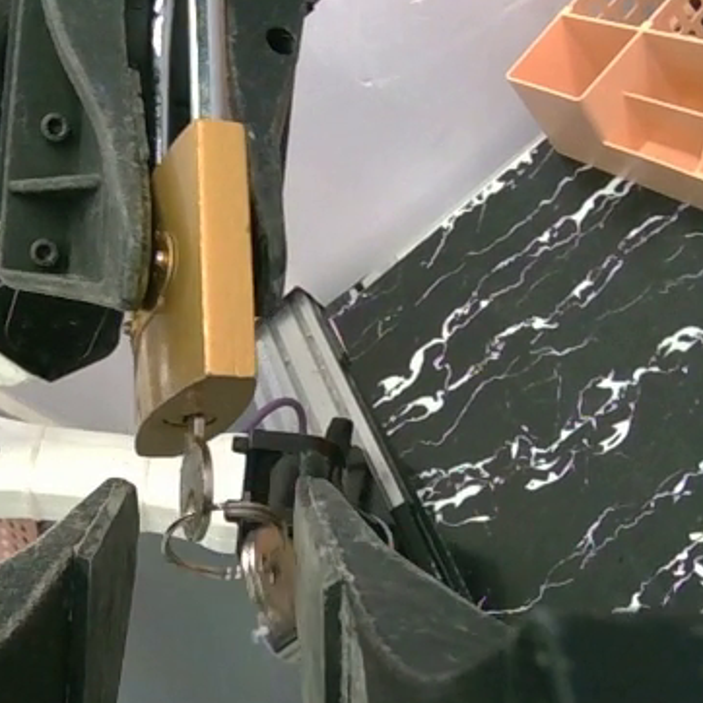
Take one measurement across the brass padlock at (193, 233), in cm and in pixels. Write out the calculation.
True span ≈ 4.9 cm
Opposite edges: (193, 123), (193, 416)
Span in pixels = 416 - 123 = 293 px
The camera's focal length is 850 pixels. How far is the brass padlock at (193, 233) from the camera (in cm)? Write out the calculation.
Distance = focal length * true span / span in pixels = 850 * 4.9 / 293 = 14.2 cm
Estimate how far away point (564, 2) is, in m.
0.692
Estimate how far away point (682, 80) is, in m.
0.570
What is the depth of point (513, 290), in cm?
65.7
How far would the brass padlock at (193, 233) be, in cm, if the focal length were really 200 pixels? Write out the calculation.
Distance = focal length * true span / span in pixels = 200 * 4.9 / 293 = 3.3 cm
